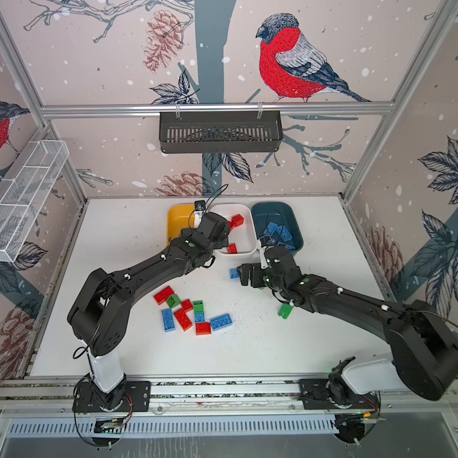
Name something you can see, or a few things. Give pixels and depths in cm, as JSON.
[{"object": "black hanging wire basket", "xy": [180, 132], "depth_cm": 95.8}, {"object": "green lego", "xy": [173, 300], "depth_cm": 89.8}, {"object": "red lego lower diagonal", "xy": [181, 316], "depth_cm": 87.0}, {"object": "blue lego", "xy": [223, 321], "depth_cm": 86.1}, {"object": "green lego", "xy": [198, 304], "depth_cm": 89.7}, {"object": "red lego", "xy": [204, 328], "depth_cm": 85.3}]
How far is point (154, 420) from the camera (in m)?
0.719
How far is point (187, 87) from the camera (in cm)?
92.7
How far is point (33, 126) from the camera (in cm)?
95.4
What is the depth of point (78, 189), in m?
1.217
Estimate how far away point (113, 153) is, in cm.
110.1
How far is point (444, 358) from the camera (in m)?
0.442
